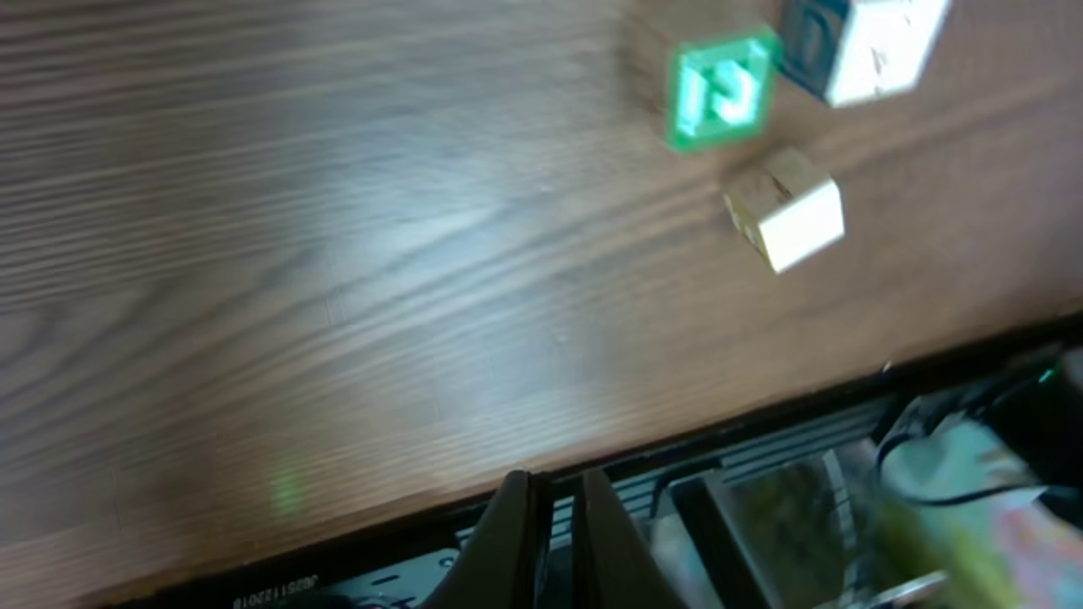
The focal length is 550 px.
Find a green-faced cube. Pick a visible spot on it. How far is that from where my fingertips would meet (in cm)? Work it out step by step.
Where the fingertips would meet: at (538, 501), depth ≈ 9.5 cm
Green-faced cube: at (698, 98), depth ≈ 15.0 cm
Forward = object depth − fingertip depth = 15.0 − 9.5 = 5.5 cm
Right of the fingertips ≈ 4.3 cm
Down from the fingertips ≈ -9.1 cm
Distance = √(forward² + right² + down²) = √(5.5² + 4.3² + (-9.1)²) = 11.5 cm
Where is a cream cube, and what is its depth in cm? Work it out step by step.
Position in the image: (784, 200)
Opposite edges: (761, 163), (812, 252)
Size in pixels = √((812 − 761)² + (252 − 163)²) = 103 px
Real size ≈ 4.0 cm
Depth = focal length × real size / size in pixels = 550 × 4.0 / 103 = 21.4 cm
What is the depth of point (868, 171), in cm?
23.4
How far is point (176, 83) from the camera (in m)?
0.140
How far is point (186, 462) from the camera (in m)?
0.242
